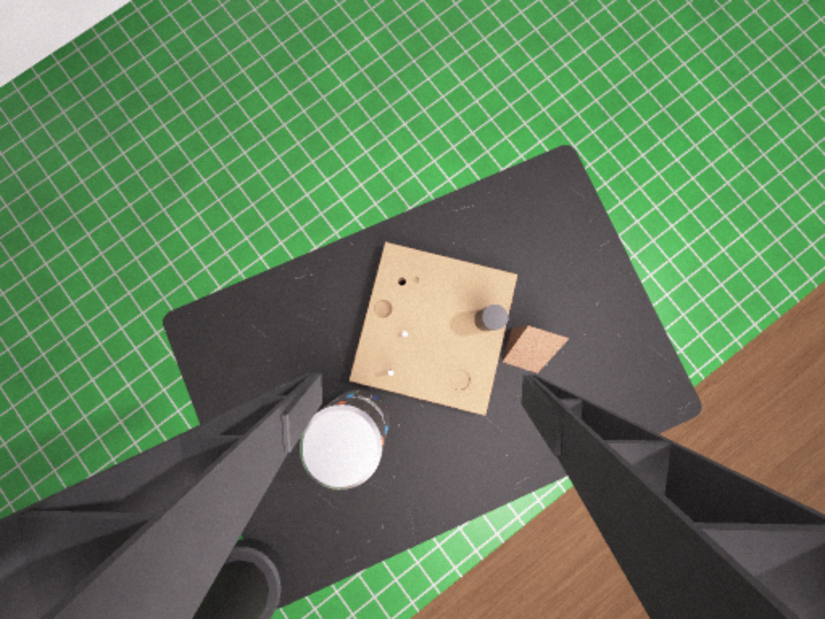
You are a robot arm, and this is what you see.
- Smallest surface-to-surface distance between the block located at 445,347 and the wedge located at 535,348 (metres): 0.01 metres
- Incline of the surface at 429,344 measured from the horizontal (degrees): 0°
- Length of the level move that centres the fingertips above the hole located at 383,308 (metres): 0.07 metres
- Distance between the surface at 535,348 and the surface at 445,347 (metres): 0.10 metres
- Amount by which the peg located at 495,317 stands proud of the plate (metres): 0.05 metres
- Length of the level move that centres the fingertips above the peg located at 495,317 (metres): 0.09 metres
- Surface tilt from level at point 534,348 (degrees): 55°
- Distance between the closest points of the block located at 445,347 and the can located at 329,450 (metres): 0.01 metres
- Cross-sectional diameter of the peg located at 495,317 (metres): 0.03 metres
